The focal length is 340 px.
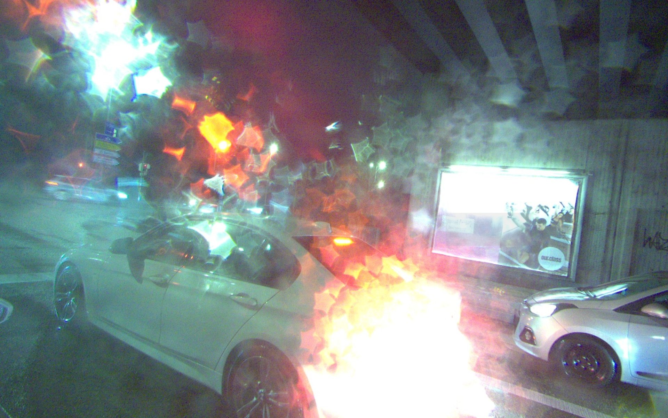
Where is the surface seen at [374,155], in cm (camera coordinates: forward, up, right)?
(3584, 634, 411)

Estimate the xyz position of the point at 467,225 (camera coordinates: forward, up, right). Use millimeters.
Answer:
(10349, -217, 3971)

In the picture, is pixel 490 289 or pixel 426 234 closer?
pixel 490 289

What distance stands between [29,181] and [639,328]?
5492 cm

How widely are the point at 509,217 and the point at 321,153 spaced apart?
21194 millimetres

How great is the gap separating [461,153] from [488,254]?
307 cm

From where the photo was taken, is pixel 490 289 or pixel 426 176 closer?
pixel 490 289

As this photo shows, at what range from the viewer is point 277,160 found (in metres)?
74.7

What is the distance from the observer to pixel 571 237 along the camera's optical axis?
9.09 m

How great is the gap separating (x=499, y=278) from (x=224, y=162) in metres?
9.72

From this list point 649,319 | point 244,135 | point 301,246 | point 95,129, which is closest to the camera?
point 301,246

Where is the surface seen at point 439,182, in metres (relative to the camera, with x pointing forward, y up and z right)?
(10.77, 1.09, 3.26)

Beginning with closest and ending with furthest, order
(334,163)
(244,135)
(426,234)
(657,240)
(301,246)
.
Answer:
(301,246)
(657,240)
(426,234)
(334,163)
(244,135)

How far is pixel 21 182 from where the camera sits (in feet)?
133

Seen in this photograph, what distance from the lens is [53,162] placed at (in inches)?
1831

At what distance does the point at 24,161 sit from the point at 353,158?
154ft

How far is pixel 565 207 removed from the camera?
30.2 feet

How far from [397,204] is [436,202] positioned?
532 cm

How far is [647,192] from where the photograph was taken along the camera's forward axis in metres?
8.47

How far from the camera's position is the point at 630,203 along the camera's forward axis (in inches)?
340

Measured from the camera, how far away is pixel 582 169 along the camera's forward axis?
9.12m

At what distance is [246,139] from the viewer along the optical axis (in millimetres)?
61159
